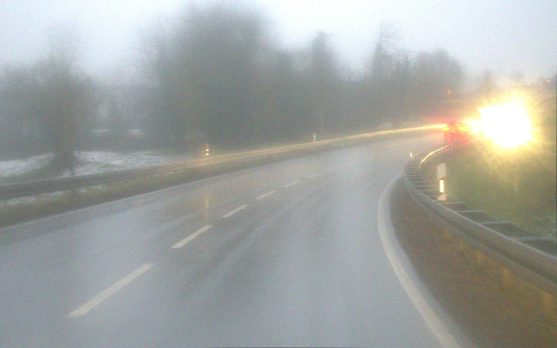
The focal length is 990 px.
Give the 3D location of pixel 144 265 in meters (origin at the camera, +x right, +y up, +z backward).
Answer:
(-1.67, -1.19, -12.54)

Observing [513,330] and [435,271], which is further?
[435,271]

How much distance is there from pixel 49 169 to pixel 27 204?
1526 inches

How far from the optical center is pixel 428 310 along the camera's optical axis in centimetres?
1005

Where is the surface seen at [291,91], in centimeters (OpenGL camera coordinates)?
(98, 517, -6524)

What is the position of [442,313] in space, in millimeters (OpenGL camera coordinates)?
(1586, -1357, -9485)

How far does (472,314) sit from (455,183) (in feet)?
17.1

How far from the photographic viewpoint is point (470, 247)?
14.9 m

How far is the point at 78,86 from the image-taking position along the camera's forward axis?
36.6m

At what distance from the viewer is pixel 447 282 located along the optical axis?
38.8 feet

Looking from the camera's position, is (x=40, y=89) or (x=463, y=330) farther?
(x=40, y=89)

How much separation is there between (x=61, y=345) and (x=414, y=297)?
477 cm

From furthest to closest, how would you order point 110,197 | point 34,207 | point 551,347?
point 110,197
point 34,207
point 551,347

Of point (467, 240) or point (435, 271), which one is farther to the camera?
point (467, 240)

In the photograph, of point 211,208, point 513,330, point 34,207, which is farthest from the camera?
point 211,208

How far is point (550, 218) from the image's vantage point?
26343 millimetres

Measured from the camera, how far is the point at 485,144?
579 inches

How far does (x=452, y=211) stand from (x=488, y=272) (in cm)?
228

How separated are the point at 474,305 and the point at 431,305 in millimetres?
636

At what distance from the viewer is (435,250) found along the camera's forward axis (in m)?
16.0

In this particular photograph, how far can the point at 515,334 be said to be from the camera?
28.7ft

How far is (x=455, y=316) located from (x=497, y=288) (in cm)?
200

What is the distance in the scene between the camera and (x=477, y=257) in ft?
50.2
